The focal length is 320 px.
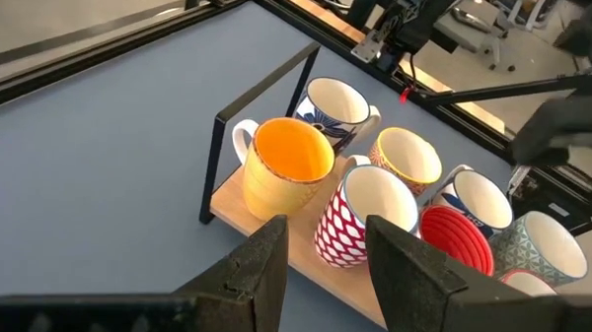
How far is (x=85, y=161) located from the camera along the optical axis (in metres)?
0.40

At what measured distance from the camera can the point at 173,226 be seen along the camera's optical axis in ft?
1.26

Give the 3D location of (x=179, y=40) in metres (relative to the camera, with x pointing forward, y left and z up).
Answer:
(0.597, 0.217, 0.232)

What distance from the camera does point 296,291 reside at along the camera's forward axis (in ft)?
1.27

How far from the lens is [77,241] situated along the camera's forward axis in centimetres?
33.7

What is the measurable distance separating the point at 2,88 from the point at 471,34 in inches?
49.08

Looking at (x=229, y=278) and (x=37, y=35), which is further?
(x=37, y=35)

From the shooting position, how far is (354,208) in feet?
1.00

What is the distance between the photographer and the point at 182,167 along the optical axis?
43.7cm

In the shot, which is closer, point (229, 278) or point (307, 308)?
point (229, 278)

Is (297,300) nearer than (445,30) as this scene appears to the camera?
Yes

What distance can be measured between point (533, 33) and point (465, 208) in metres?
5.00

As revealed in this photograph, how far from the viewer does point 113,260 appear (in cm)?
33.9

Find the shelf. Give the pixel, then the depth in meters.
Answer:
(239, 211), 0.369 meters

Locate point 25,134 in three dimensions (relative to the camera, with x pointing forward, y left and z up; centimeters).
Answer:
(38.8, 33.0, 3.8)

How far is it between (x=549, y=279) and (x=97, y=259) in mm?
485

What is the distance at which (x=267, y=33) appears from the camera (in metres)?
0.72

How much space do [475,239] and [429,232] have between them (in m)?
0.05
